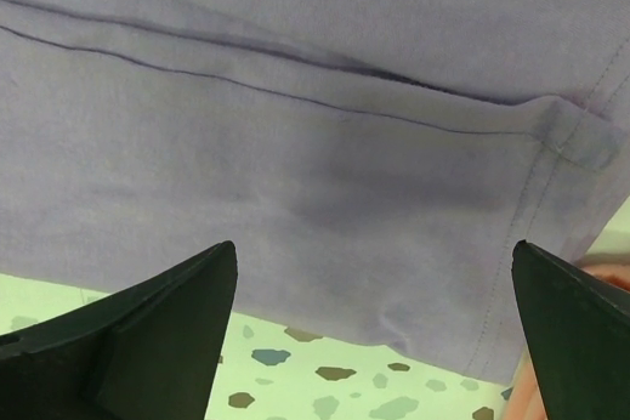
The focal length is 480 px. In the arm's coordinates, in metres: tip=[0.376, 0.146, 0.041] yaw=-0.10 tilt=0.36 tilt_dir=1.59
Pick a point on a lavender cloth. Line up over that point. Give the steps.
Lavender cloth: pixel (345, 56)
Spot straight below the gripper: (377, 204)
Error right in the image ≈ -0.010 m
Error up in the image ≈ 0.054 m
Image right, in the arm's axes = (cos(yaw), sin(yaw)) = (cos(-0.10), sin(-0.10)) = (0.995, -0.100)
Image up, in the arm's axes = (-sin(yaw), cos(yaw)) = (0.100, 0.995)
Move = error right × image right + error up × image up = -0.010 × (0.995, -0.100) + 0.054 × (0.100, 0.995) = (-0.005, 0.055) m
Goal = tip + move = (0.376, 0.146) + (-0.005, 0.055) = (0.371, 0.201) m
Distance to move = √((-0.005)² + 0.055²) = 0.055 m
Lined up before moving (within 0.02 m)? 0.055 ≥ 0.02, so no
